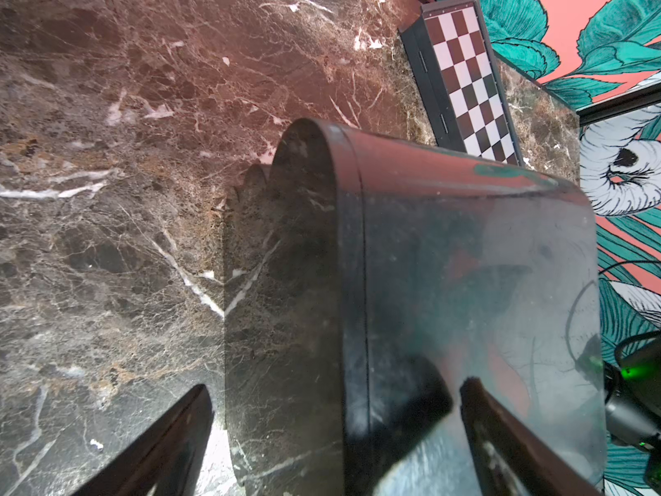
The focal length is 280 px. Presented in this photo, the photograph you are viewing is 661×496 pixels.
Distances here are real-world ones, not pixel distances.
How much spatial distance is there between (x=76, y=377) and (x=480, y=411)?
0.243m

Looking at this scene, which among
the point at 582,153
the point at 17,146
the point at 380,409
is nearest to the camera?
the point at 380,409

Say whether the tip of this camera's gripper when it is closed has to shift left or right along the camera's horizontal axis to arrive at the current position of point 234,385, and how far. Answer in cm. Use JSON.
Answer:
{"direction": "left", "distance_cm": 7.9}

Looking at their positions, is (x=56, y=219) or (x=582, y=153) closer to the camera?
(x=56, y=219)

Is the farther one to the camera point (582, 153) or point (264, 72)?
point (582, 153)

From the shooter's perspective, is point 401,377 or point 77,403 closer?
point 401,377

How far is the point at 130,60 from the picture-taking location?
0.678ft

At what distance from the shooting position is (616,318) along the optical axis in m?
0.605

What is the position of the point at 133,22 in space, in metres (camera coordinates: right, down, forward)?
(-0.149, -0.160, 0.208)

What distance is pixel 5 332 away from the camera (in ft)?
0.574

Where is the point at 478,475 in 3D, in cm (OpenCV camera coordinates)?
(4.6, 6.5, 8.7)

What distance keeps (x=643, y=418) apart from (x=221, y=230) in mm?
389

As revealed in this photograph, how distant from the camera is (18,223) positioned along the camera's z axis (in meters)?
0.178

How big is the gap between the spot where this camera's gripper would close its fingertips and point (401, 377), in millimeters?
24

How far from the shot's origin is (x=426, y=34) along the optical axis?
0.314 metres

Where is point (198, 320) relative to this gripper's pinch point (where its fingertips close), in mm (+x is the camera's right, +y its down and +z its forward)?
(-107, 7, 131)

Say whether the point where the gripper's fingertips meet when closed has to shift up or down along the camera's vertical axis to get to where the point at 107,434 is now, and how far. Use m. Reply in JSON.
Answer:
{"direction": "down", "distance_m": 0.073}

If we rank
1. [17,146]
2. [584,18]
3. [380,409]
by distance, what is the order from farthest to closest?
[584,18], [17,146], [380,409]

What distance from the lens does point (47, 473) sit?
0.184 m

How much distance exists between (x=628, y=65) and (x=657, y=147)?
180mm

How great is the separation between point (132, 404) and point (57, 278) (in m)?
0.096

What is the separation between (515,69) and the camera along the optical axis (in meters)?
0.481

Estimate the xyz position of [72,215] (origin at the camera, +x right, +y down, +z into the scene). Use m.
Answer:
(-0.175, -0.021, 0.190)

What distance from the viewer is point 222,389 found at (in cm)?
23.5

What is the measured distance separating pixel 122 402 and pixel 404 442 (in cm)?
21.0

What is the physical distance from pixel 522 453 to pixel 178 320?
0.225m

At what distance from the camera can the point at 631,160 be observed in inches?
23.18
